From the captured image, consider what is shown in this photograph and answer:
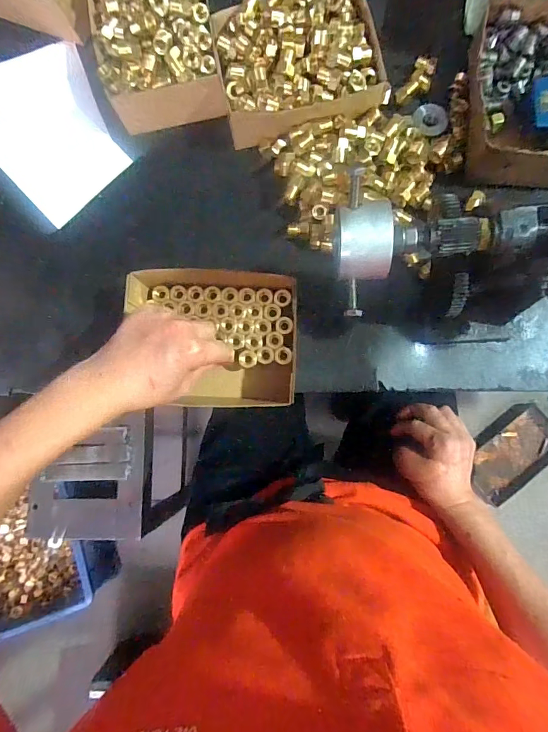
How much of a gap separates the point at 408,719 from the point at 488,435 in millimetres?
900

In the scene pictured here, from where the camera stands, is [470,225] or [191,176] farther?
[191,176]

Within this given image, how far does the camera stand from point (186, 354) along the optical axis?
0.312m

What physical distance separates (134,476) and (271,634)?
436 mm

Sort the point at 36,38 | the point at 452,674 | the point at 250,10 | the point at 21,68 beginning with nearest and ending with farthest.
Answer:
1. the point at 452,674
2. the point at 250,10
3. the point at 21,68
4. the point at 36,38

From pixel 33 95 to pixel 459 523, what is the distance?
0.680 meters

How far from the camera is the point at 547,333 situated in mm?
398

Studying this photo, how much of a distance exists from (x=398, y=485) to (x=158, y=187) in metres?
0.473

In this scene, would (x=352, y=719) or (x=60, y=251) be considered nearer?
(x=352, y=719)

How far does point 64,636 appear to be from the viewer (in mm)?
977

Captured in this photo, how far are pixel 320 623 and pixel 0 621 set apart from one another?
1012mm

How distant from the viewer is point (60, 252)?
43.1 cm

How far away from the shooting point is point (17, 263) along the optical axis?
428 mm

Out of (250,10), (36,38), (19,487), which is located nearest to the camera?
(19,487)

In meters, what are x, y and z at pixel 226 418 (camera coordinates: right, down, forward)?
(-0.065, 0.071, 0.552)

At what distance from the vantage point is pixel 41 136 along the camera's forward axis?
0.451 meters

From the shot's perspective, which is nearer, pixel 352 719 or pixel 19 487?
pixel 352 719

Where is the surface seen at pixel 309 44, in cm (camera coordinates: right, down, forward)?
(3.4, -30.4, 37.8)

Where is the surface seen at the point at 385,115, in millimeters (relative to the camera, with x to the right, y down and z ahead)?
(113, -255, 409)

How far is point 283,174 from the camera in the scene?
408mm

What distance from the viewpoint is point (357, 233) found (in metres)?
0.232

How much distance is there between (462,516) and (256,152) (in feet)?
1.472

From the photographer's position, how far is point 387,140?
39.9 cm
